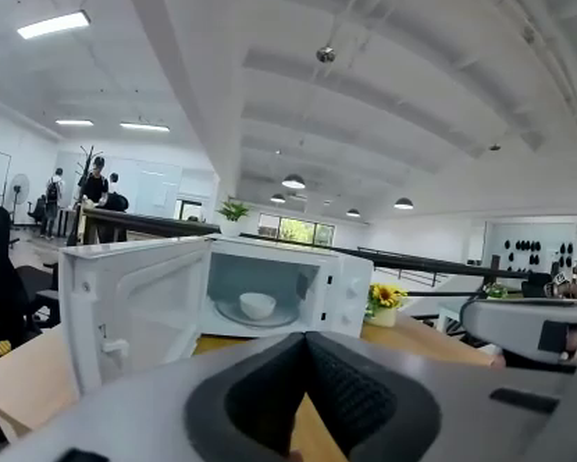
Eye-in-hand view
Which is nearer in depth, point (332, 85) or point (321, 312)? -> point (321, 312)
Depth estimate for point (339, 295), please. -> 532 millimetres
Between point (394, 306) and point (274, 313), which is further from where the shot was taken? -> point (394, 306)
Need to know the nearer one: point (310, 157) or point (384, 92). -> point (384, 92)
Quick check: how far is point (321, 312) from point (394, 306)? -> 355 millimetres
